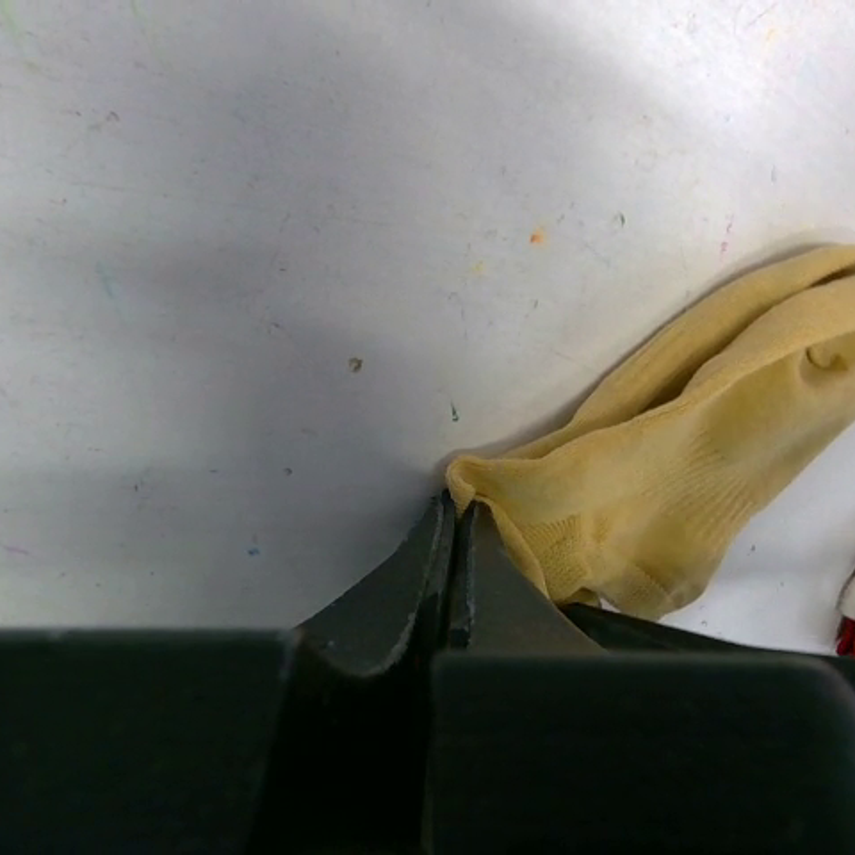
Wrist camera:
Viewed in portrait after an anticlockwise quarter-turn, does the mustard yellow sock at (622,508) lie toward the top or bottom?
A: top
B: bottom
A
Sliding the camera sideways to get the mustard yellow sock at (622,508) out of the shot quickest, which way should it move, right or left?
A: right
B: left
B
